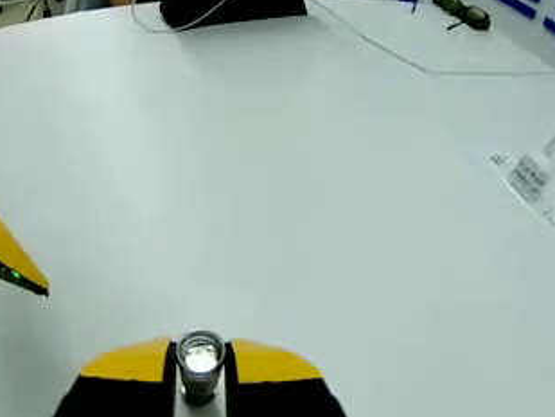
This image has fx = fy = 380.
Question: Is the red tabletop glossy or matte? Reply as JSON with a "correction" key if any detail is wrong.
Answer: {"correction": "The tabletop is white, not red."}

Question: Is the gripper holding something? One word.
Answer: Yes

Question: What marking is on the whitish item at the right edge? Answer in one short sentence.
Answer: It has dark printed text on it.

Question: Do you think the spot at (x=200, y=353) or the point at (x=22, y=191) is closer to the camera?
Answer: the spot at (x=200, y=353)

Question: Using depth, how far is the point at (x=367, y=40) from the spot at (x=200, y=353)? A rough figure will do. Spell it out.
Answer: fifty-one centimetres

